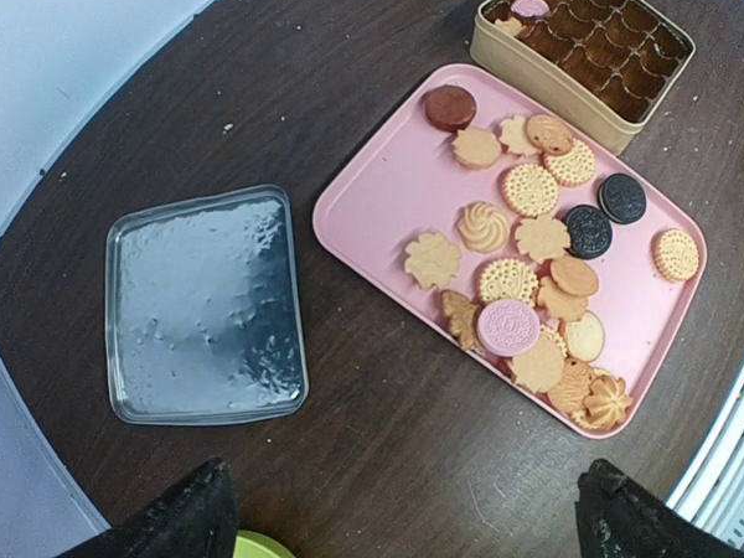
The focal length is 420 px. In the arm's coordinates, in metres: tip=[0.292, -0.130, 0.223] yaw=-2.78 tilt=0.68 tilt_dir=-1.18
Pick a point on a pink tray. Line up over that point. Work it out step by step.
Pink tray: pixel (404, 189)
Going straight down, the gripper lands at: (414, 417)
Offset right in the image: about -0.007 m
Offset up in the image: about 0.180 m
Image right, in the arm's axes = (cos(yaw), sin(yaw)) = (cos(-2.78), sin(-2.78)) = (-0.935, -0.354)
Image up, in the arm's axes = (-sin(yaw), cos(yaw)) = (0.354, -0.935)
Move = offset right * image right + offset up * image up = -0.007 * (-0.935, -0.354) + 0.180 * (0.354, -0.935) = (0.070, -0.166) m
Target = tip + move = (0.292, -0.130) + (0.070, -0.166) = (0.362, -0.296) m
Distance to move = sqrt(0.070^2 + (-0.166)^2) = 0.180 m
Lined up already (within 0.02 m)? 0.180 >= 0.02, so no
